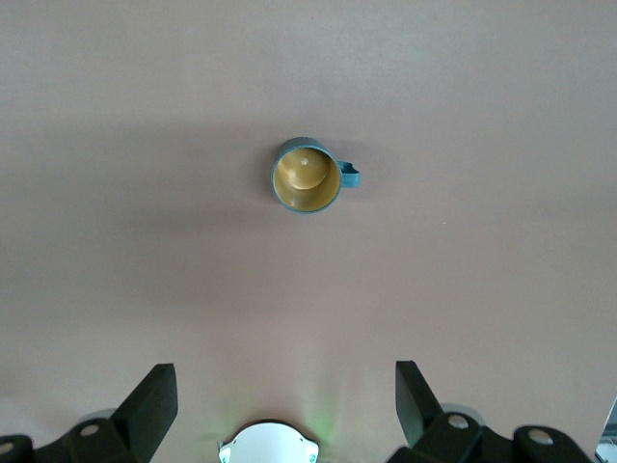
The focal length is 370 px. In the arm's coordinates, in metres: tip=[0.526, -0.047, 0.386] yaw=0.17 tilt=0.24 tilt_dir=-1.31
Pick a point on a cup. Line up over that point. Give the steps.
Cup: pixel (309, 178)
Going straight down, the gripper lands at: (293, 179)
Gap right in the picture ≈ 0.024 m
Gap up in the picture ≈ 0.001 m
Picture right, in the arm's axes = (cos(yaw), sin(yaw)) = (cos(0.17), sin(0.17)) = (0.986, 0.169)
Picture up, in the arm's axes = (-sin(yaw), cos(yaw)) = (-0.169, 0.986)
Move = gap right · picture right + gap up · picture up = 0.024 · (0.986, 0.169) + 0.001 · (-0.169, 0.986) = (0.023, 0.005) m
Goal = tip + move = (0.526, -0.047) + (0.023, 0.005) = (0.549, -0.042) m
Length of the move = √(0.023² + 0.005²) = 0.024 m
Lined up before moving (within 0.02 m)? 0.024 ≥ 0.02, so no
